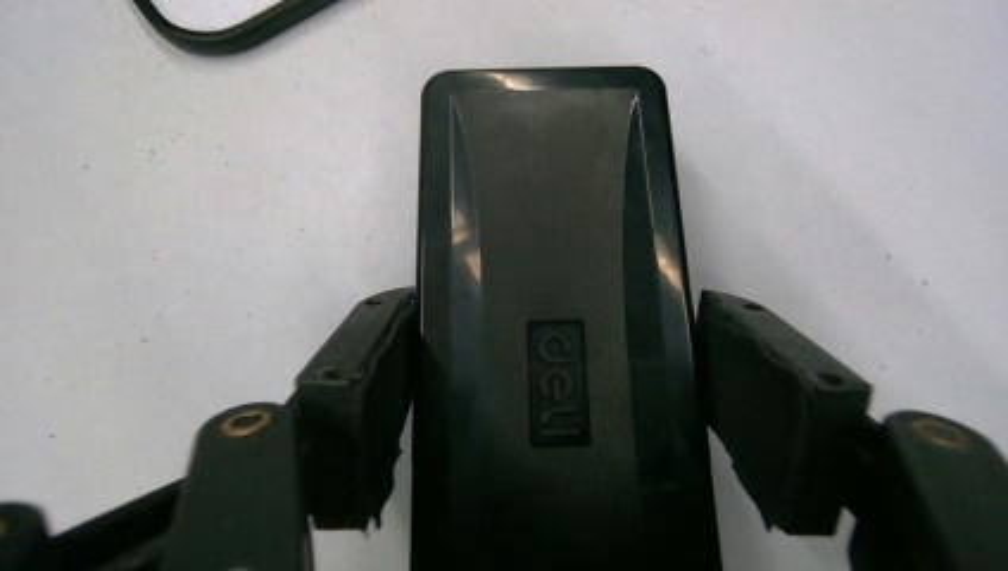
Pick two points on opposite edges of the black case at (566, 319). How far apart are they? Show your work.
Actual span ≈ 4.2 cm
Opposite edges: (421, 319), (690, 319)
Apparent span = 690 − 421 = 269 px
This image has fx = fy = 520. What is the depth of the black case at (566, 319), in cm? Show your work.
Depth = focal length × actual span ÷ apparent span = 520 × 4.2 ÷ 269 = 8.1 cm
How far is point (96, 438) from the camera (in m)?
0.111
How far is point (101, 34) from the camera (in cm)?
13.6
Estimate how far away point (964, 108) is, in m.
0.129
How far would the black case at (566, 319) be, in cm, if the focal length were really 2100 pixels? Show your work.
Depth = focal length × actual span ÷ apparent span = 2100 × 4.2 ÷ 269 = 32.8 cm
